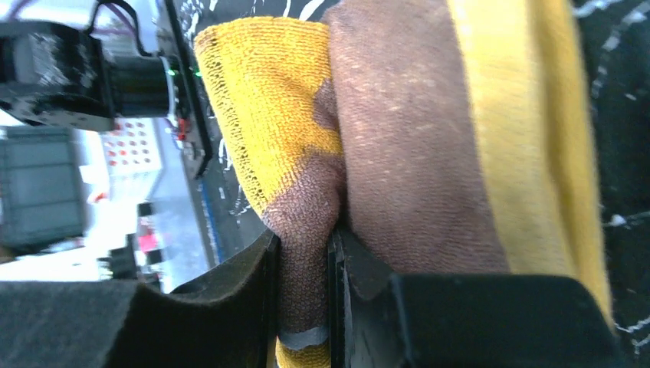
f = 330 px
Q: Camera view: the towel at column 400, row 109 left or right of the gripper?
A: right
